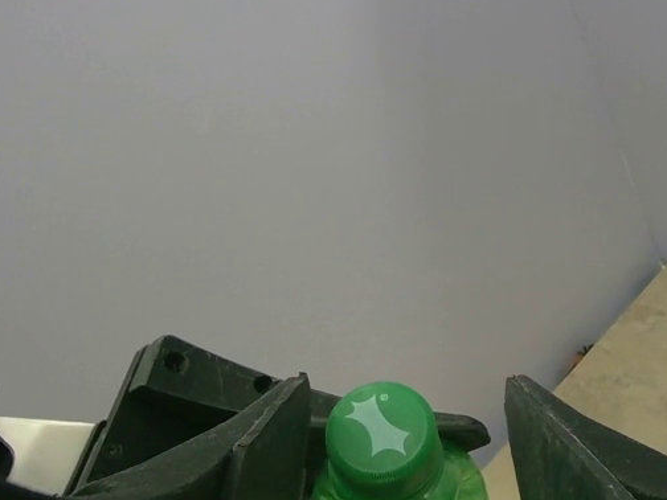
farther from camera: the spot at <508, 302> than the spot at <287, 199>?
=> yep
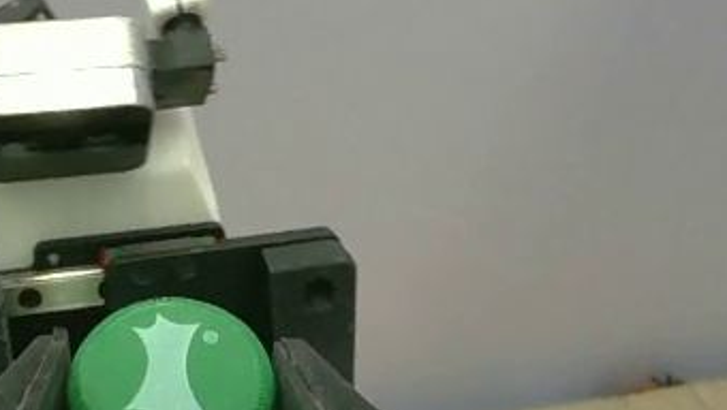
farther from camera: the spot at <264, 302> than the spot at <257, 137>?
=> nope
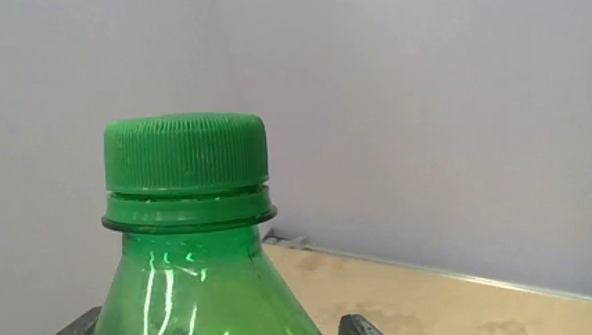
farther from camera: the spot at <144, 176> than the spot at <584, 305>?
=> nope
